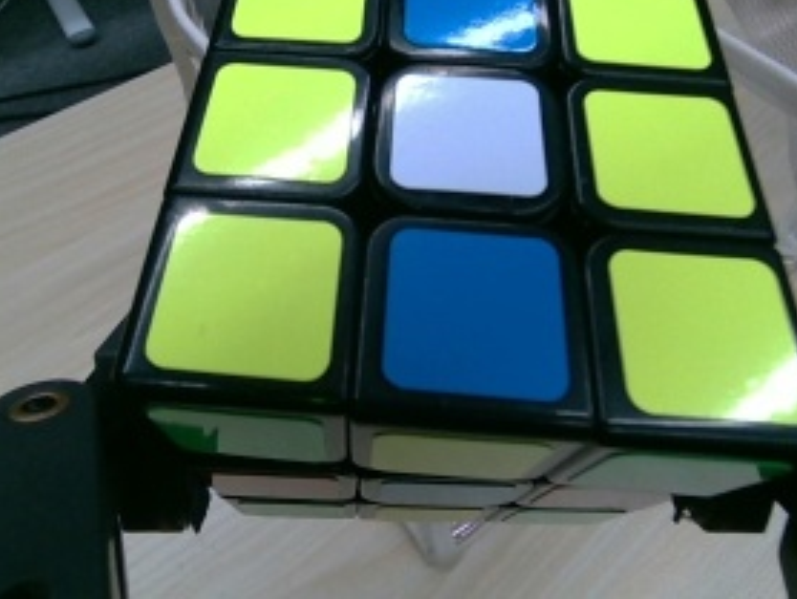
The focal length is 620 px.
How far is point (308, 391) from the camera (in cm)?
6.2
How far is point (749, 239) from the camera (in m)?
0.071
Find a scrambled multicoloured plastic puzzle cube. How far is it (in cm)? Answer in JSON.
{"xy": [465, 328], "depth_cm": 6.5}
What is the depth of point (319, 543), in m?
0.247
